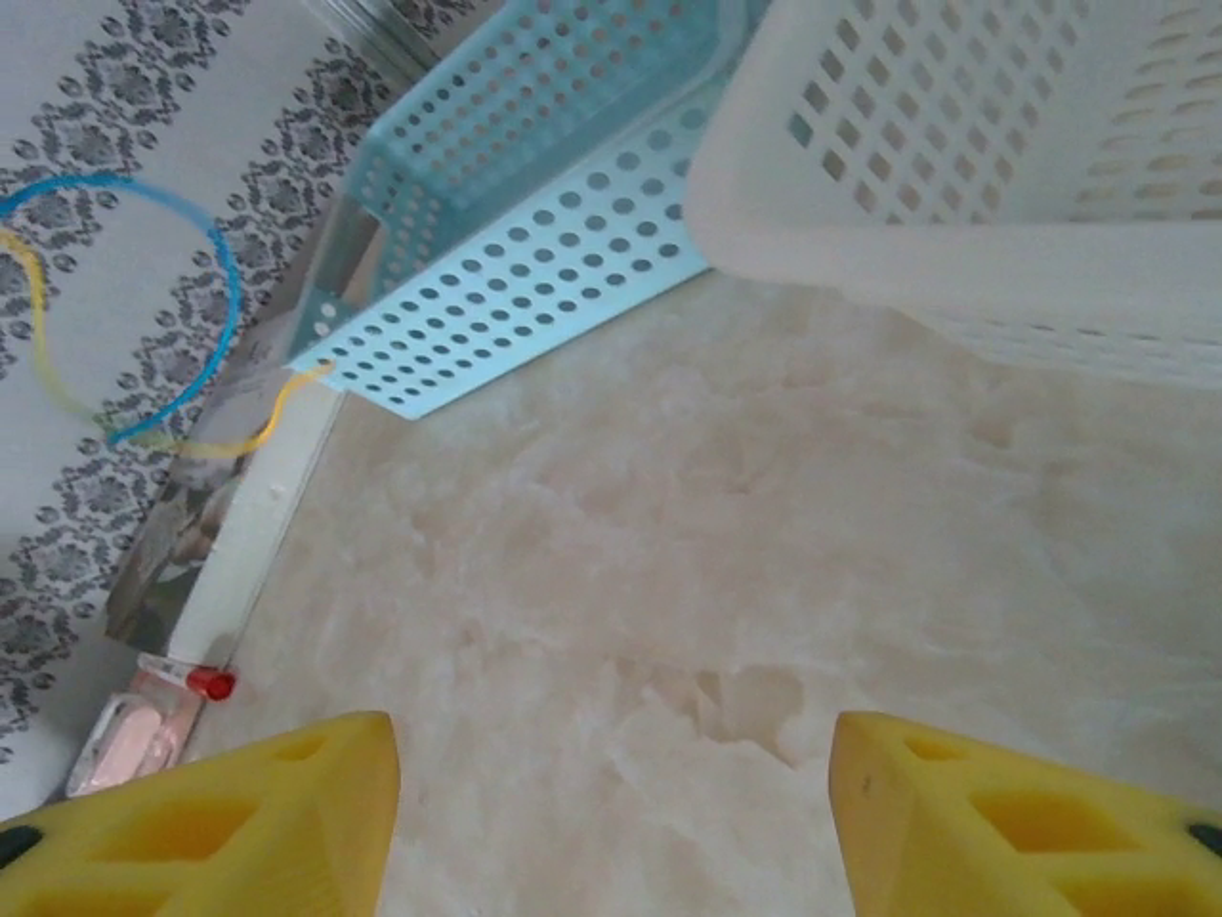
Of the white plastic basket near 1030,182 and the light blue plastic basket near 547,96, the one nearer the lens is the white plastic basket.
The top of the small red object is 1.5 centimetres above the work surface.
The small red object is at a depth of 45.2 centimetres.
